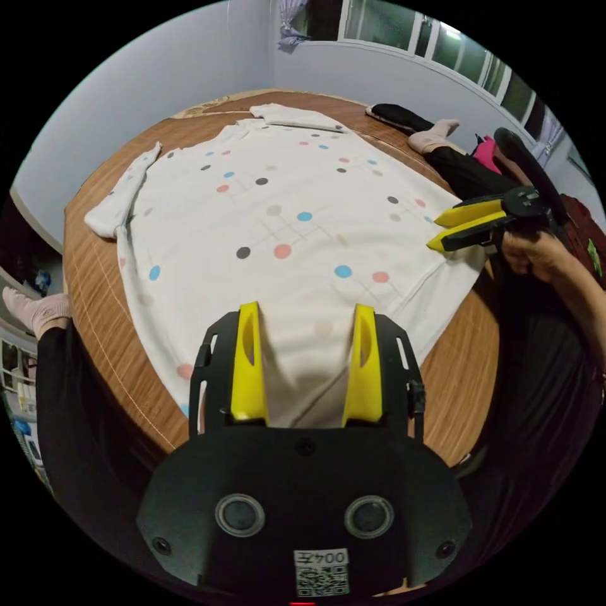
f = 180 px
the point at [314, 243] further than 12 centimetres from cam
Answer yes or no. Yes
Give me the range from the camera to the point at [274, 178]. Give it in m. Around 0.269 metres
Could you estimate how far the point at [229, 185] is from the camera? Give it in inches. Around 10.3 inches
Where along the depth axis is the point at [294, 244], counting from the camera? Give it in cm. Around 22.4 centimetres
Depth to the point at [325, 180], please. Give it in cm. Around 27.4 centimetres
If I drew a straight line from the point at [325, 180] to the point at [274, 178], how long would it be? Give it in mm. Around 91 millimetres
